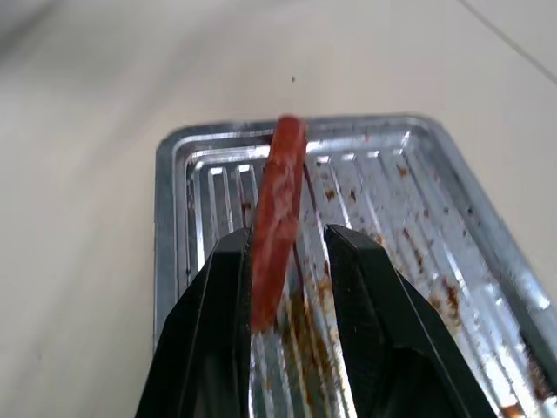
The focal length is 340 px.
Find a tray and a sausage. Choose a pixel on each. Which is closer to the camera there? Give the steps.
Tray: pixel (389, 178), depth: about 16.1 cm
Sausage: pixel (277, 212), depth: about 12.2 cm
Depths: 12.2 < 16.1
Closer to the camera: sausage
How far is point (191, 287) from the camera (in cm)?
6.8
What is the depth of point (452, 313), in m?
0.129
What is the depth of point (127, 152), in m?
0.170
